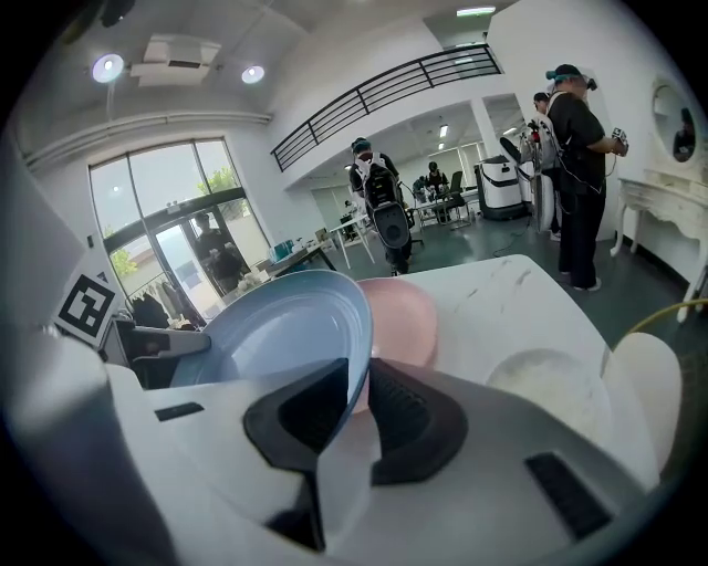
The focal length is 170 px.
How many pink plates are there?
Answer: There is one pink plate.
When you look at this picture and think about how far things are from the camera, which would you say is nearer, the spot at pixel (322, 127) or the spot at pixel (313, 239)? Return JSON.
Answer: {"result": "spot at pixel (322, 127)"}
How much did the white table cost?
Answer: I can't tell the table's price from the photo.
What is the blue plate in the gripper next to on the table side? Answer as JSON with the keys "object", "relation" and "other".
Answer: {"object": "blue plate", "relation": "next to", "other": "pink plate"}
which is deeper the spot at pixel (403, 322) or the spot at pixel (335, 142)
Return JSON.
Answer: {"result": "spot at pixel (335, 142)"}
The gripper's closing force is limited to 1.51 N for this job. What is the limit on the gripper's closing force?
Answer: 1.51 N
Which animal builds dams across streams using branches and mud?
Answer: Beavers build dams from branches and mud.
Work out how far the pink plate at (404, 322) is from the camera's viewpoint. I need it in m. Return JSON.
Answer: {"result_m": 0.23}
